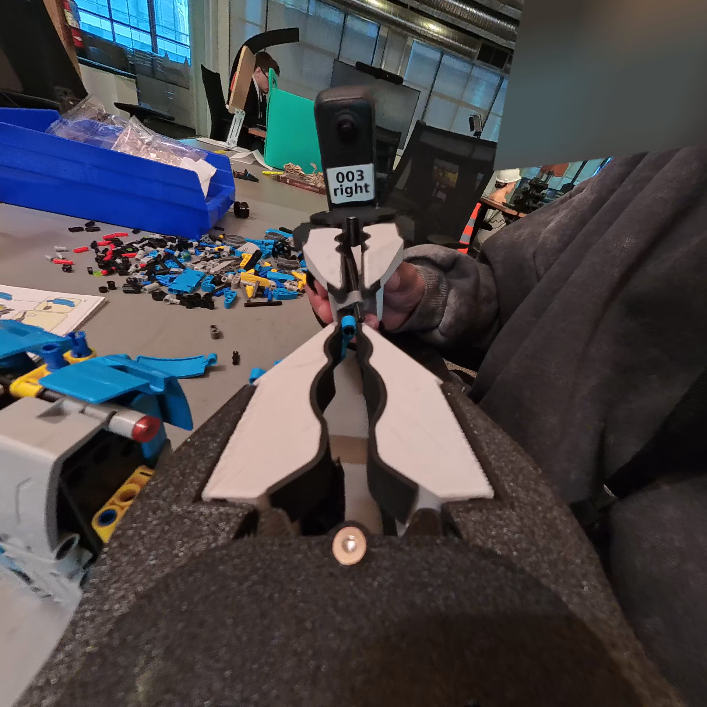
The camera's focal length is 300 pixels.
[INFO] camera range to the grey bush at 354,296: 15.5 centimeters
[INFO] nearest pick (the blue bin at 95,176, the point at 450,1): The blue bin at 95,176
[INFO] camera-nearest of the thin black axle at 350,264 and the point at 252,162: The thin black axle at 350,264
[INFO] shallower of the point at 677,299 and the point at 354,155: The point at 677,299
[INFO] farthest of the point at 481,521 and the point at 178,99: The point at 178,99
[INFO] sensor-to-point at 254,85 distance: 166.8 centimeters
[INFO] the blue bin at 95,176 distance from the point at 354,155: 39.2 centimeters
